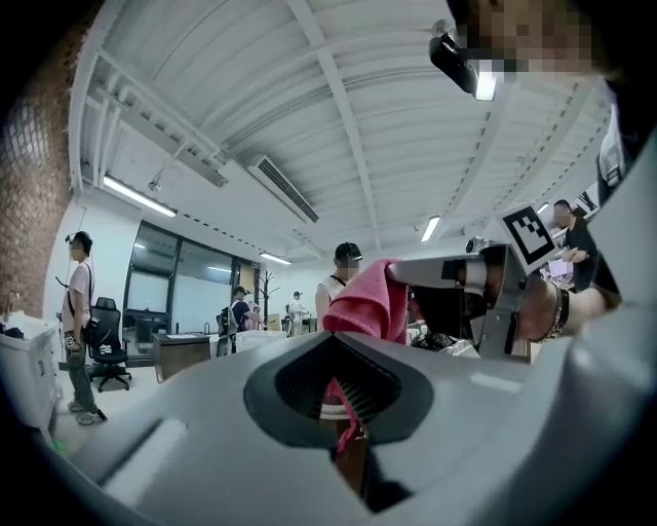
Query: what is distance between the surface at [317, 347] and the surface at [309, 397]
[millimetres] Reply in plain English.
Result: roughly 31 mm
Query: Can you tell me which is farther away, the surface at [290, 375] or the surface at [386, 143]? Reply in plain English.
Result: The surface at [386, 143] lies farther out.
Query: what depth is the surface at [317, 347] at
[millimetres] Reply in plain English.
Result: I'd estimate 85 mm.
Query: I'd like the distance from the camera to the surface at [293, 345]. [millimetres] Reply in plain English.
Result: Its depth is about 81 mm.
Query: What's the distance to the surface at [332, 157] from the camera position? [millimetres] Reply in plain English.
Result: I'd estimate 1966 mm.
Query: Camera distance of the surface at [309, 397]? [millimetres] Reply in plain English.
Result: 71 mm.
